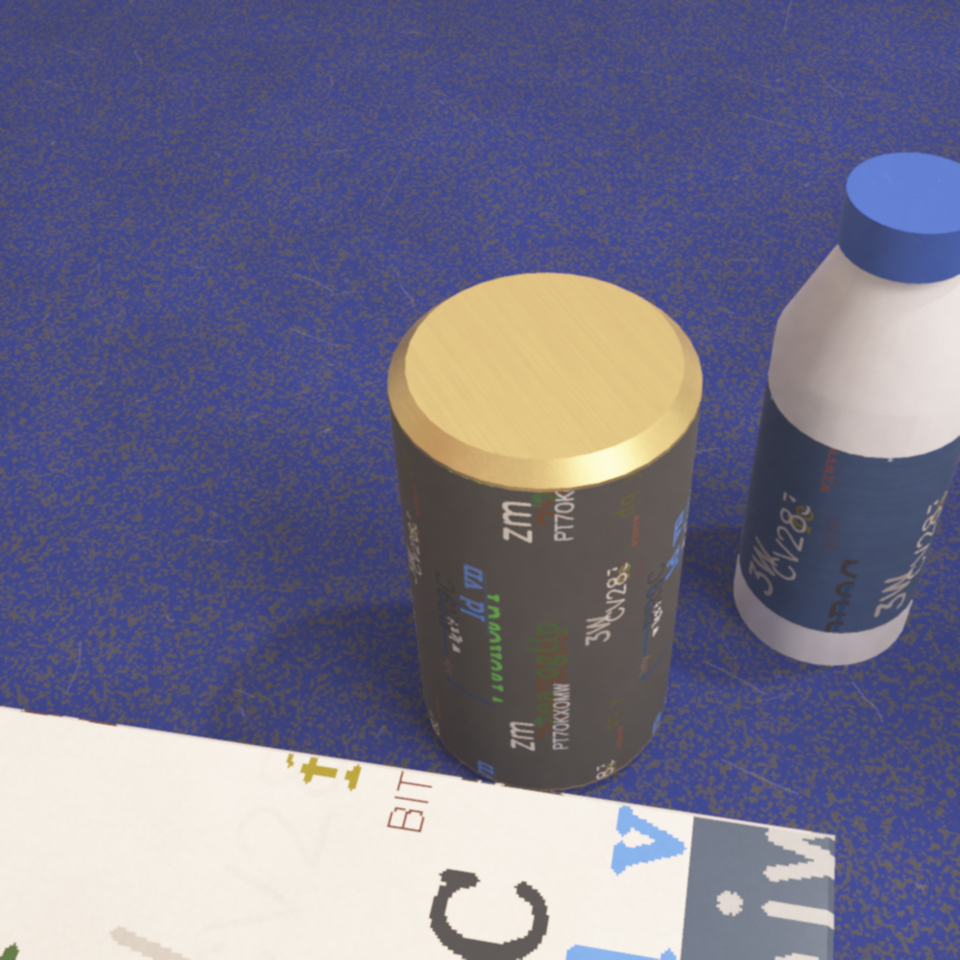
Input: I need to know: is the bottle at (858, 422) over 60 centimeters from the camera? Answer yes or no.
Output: no
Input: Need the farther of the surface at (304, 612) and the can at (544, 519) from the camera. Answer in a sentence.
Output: I'd go with the surface at (304, 612).
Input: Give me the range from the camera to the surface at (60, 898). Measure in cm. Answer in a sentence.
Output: The depth is 15.3 centimeters.
